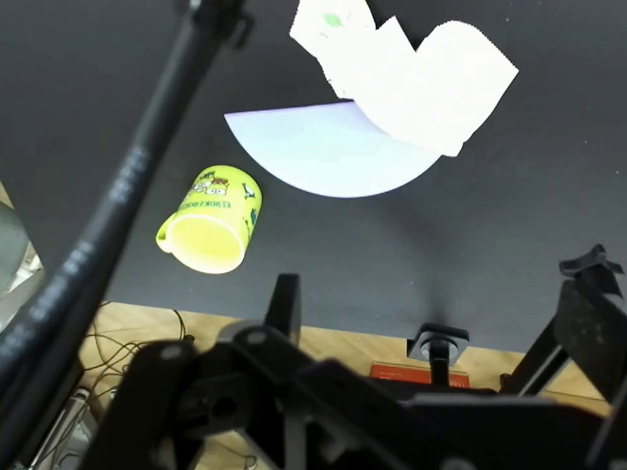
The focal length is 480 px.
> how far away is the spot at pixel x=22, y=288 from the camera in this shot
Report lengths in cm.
Depth: 127.5 cm.
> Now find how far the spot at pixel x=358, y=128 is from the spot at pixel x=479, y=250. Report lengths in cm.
Estimated: 23.6 cm.
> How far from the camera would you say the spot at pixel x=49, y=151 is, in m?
Roughly 0.603 m.
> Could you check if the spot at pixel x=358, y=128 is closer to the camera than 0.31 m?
nope
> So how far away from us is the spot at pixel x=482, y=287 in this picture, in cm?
It's roughly 65.6 cm from the lens.
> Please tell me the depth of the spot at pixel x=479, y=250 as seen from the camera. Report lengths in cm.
About 61.2 cm.
